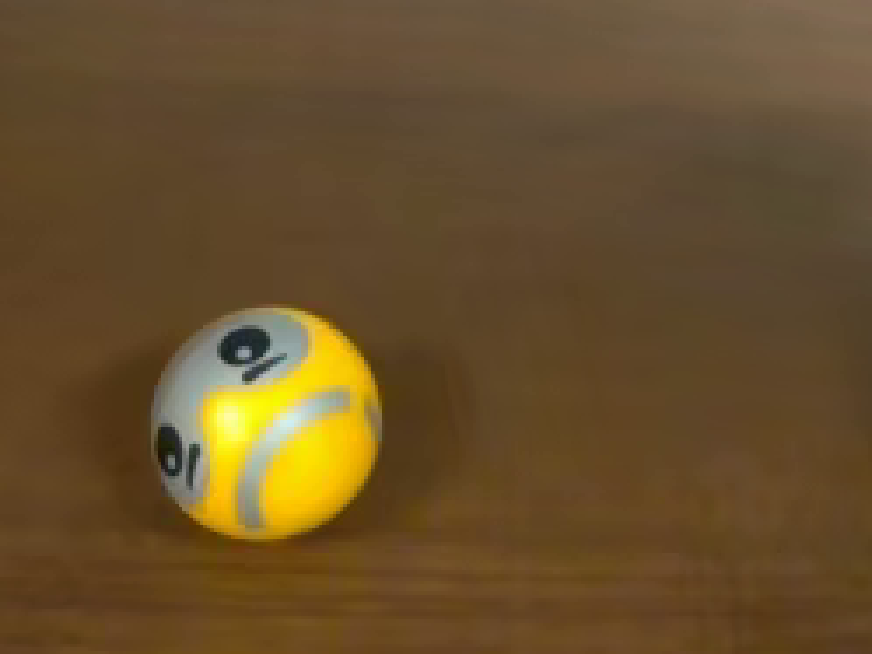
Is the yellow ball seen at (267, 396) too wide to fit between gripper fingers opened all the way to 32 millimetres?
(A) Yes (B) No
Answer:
(A)
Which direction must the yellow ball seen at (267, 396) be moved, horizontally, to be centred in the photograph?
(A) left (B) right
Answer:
(B)
